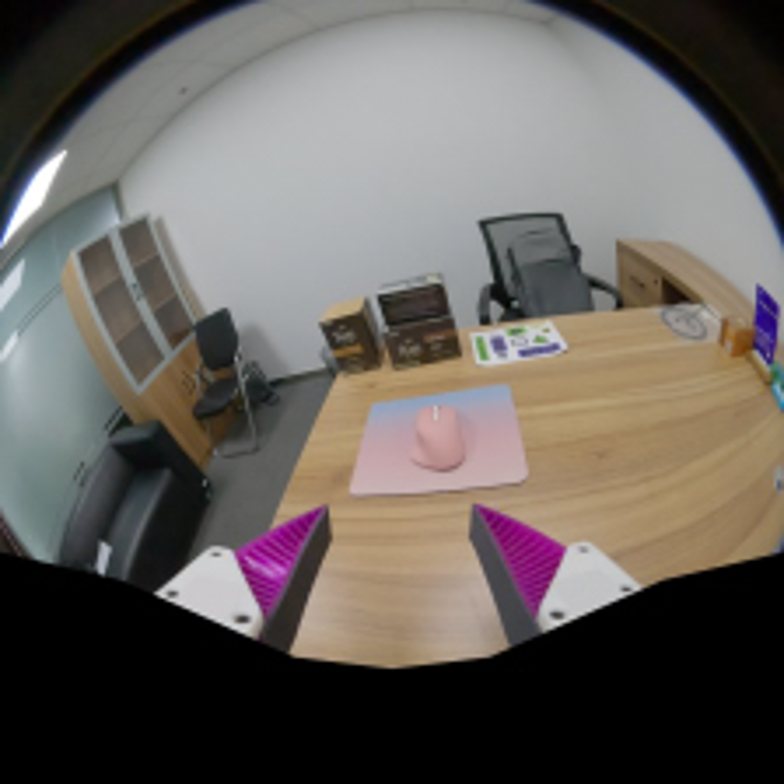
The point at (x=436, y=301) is one hundred thirty-five millimetres above the tabletop.
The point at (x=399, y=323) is one hundred six millimetres above the tabletop.
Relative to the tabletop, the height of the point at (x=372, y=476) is zero millimetres.
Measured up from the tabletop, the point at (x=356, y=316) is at one hundred forty millimetres.
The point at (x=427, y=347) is forty-four millimetres above the tabletop.
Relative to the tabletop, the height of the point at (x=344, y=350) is seventy-one millimetres.
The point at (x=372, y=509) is zero millimetres above the tabletop.
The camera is three hundred fifty-five millimetres above the tabletop.
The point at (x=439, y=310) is one hundred fourteen millimetres above the tabletop.
